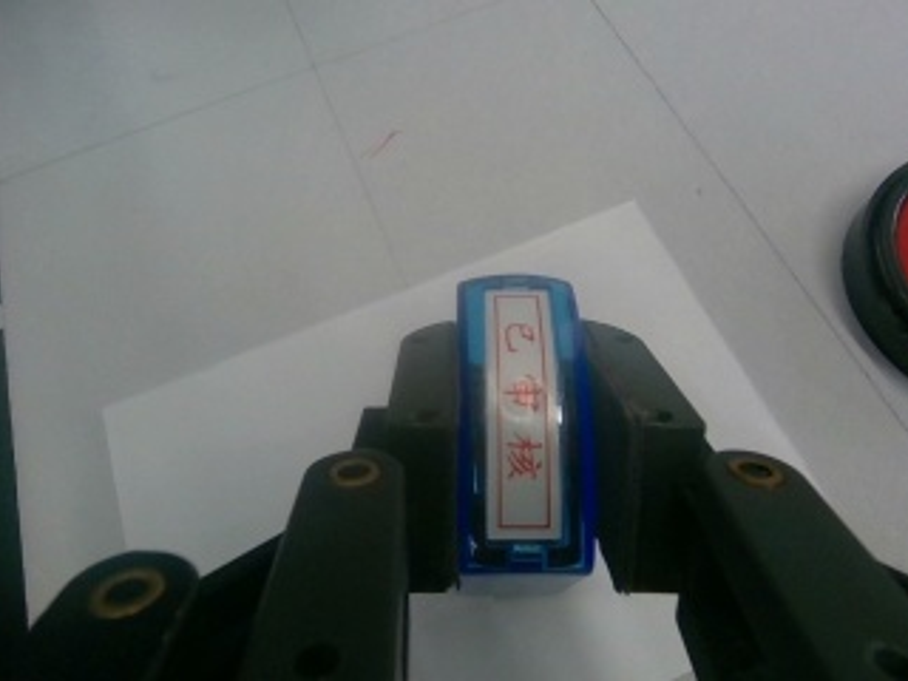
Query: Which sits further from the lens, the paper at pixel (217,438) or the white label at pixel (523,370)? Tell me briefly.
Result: My answer is the paper.
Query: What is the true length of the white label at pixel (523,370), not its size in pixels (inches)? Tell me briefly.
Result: Estimated 1.3 in.
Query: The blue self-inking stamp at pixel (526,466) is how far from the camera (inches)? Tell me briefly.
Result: Estimated at 3.2 in.
